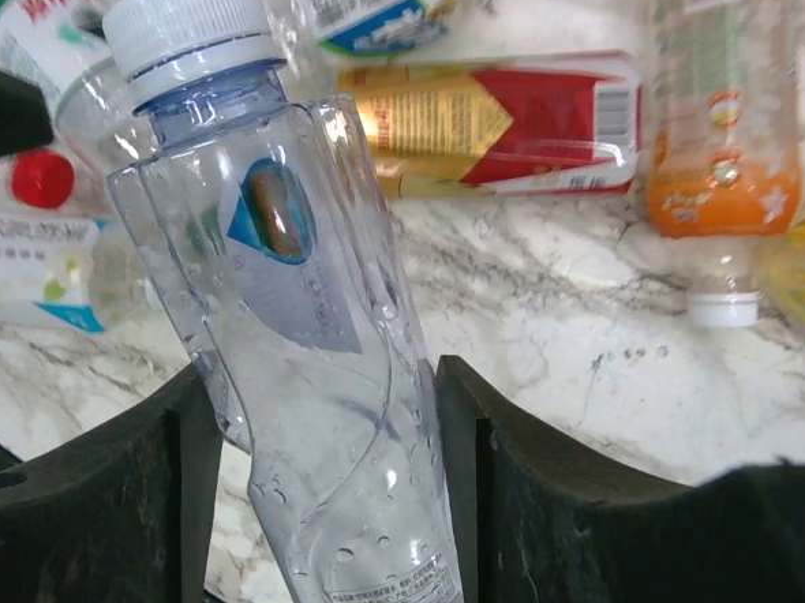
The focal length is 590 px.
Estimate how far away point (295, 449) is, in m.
0.12
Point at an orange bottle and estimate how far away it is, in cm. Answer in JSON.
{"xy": [726, 165], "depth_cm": 25.9}
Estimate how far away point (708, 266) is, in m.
0.32
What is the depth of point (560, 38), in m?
0.32
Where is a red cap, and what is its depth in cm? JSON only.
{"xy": [38, 179], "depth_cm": 30.6}
